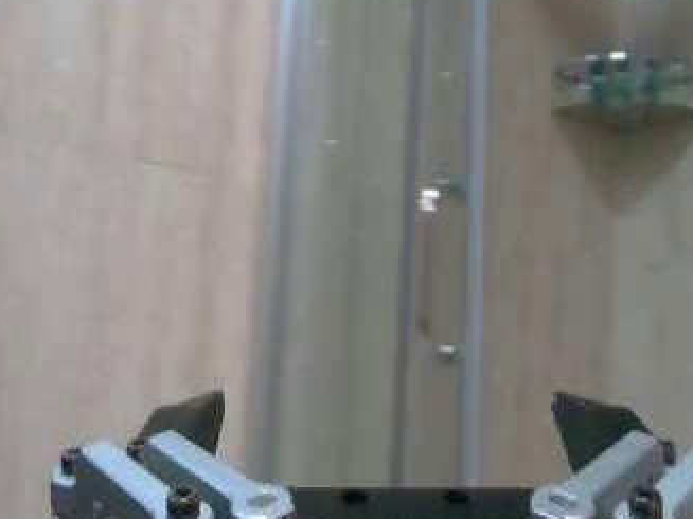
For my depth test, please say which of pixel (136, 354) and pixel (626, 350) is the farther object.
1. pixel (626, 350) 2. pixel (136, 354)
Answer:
1
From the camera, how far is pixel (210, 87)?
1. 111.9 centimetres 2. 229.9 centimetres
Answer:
1
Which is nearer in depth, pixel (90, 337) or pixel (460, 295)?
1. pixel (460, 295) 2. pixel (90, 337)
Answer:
1
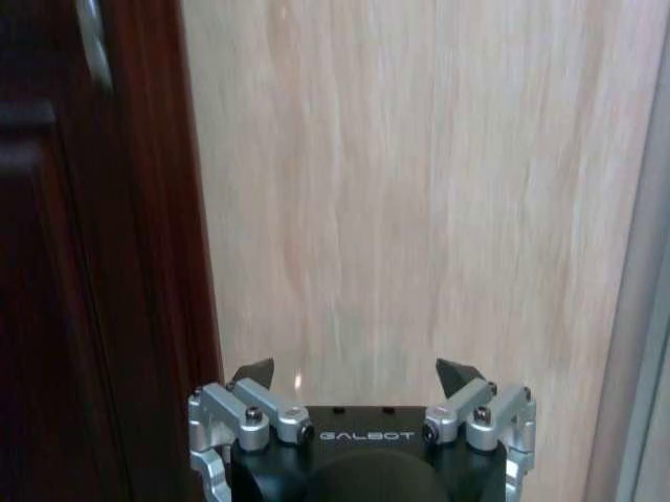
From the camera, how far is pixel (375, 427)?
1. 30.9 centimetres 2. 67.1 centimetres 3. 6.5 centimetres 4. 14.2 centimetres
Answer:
4
